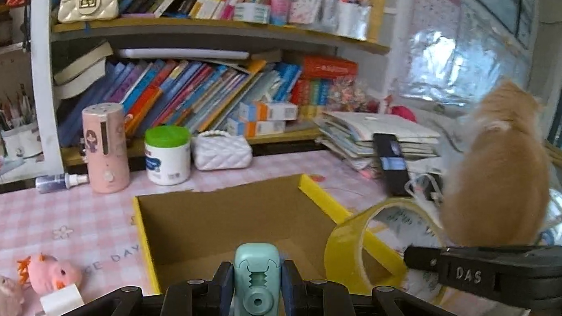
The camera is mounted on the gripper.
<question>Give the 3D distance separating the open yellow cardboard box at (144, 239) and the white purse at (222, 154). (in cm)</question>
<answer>The 3D distance between the open yellow cardboard box at (144, 239) and the white purse at (222, 154) comes to 39.0 centimeters.</answer>
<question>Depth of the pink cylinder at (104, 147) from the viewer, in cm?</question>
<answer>The depth of the pink cylinder at (104, 147) is 49.2 centimeters.</answer>
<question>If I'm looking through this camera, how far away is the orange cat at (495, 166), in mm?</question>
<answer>Seen from the camera, the orange cat at (495, 166) lies at a depth of 434 millimeters.</answer>
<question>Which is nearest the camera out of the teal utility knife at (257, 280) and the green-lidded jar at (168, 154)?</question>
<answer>Of the green-lidded jar at (168, 154) and the teal utility knife at (257, 280), the one nearer the lens is the teal utility knife.</answer>
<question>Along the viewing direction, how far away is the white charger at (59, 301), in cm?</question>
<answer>The white charger at (59, 301) appears at a camera distance of 27.4 centimeters.</answer>
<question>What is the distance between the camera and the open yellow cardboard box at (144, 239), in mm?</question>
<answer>The camera sees the open yellow cardboard box at (144, 239) at a depth of 276 millimeters.</answer>
